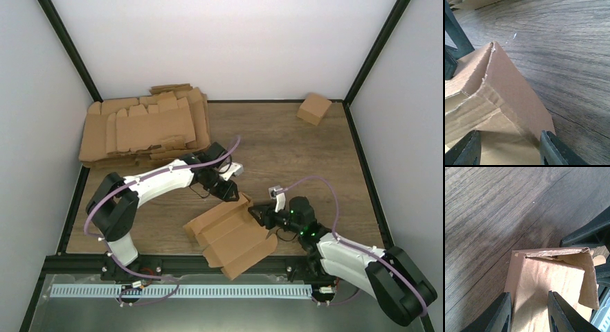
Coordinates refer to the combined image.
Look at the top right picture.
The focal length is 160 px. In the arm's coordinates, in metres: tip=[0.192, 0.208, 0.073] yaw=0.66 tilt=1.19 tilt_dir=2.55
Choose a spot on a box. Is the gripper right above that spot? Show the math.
Box: pixel (508, 86)
Spot straight below the gripper: (510, 140)
Error right in the picture ~ 0.011 m
Error up in the picture ~ 0.026 m
Picture right, in the arm's axes = (cos(yaw), sin(yaw)) = (cos(0.66), sin(0.66)) = (0.790, 0.613)
Picture up, in the arm's axes = (-sin(yaw), cos(yaw)) = (-0.613, 0.790)
Move = error right * picture right + error up * picture up = 0.011 * (0.790, 0.613) + 0.026 * (-0.613, 0.790) = (-0.007, 0.027) m
Target = tip + move = (0.192, 0.208) + (-0.007, 0.027) = (0.185, 0.235) m
Distance to move = sqrt((-0.007)**2 + 0.027**2) = 0.028 m
Lined up (within 0.02 m)? 0.028 >= 0.02, so no
